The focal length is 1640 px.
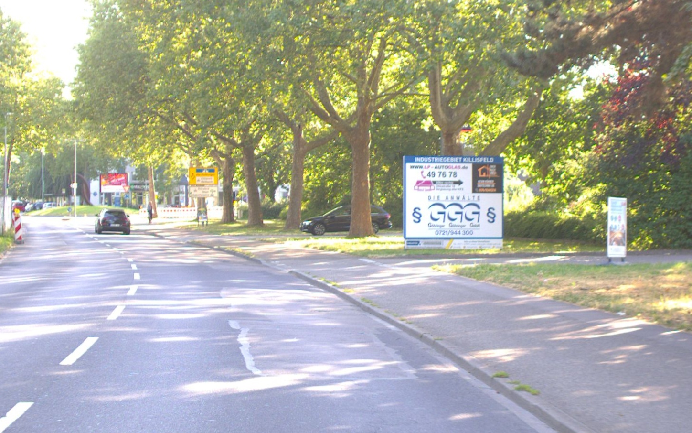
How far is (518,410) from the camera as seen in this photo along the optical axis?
12907 millimetres

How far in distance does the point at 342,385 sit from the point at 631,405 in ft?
9.20

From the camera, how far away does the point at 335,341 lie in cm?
1880

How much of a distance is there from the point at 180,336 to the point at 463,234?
102 feet

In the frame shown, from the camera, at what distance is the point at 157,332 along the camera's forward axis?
63.9 feet

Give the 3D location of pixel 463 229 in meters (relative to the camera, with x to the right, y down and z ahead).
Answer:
(3.55, 0.38, 49.80)

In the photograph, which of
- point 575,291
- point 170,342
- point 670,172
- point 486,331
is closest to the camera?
point 170,342

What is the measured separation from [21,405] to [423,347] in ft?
23.6

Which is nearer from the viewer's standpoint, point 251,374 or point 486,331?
point 251,374

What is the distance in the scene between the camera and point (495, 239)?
49.9m

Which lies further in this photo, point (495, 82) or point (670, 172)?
point (495, 82)

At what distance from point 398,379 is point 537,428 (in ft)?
10.5

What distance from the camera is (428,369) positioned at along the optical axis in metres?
15.9

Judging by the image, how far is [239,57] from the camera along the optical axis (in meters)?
63.7

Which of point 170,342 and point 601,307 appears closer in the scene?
point 170,342

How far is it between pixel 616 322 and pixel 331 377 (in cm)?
729

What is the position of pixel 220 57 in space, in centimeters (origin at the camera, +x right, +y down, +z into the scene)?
(-554, -694, 7196)

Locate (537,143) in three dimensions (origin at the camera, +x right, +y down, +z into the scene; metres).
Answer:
(7.71, -2.93, 66.08)

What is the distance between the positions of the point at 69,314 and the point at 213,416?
11306 millimetres

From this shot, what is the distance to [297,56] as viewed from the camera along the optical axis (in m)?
52.9

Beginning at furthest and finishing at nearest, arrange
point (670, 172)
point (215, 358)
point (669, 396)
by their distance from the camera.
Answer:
point (670, 172)
point (215, 358)
point (669, 396)

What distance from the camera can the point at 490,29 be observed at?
44.5 m

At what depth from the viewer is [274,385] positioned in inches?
549
